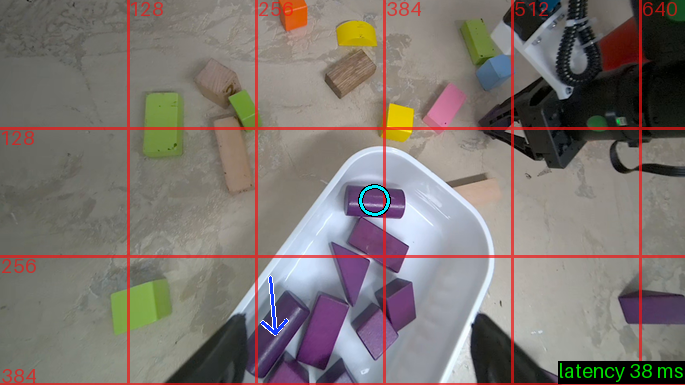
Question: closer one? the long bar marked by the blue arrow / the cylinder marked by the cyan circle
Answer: The long bar is closest.

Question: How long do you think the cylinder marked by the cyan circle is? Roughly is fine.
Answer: 0.06 m.

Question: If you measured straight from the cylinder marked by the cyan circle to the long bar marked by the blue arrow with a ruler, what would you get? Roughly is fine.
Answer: The distance is about 0.14 m.

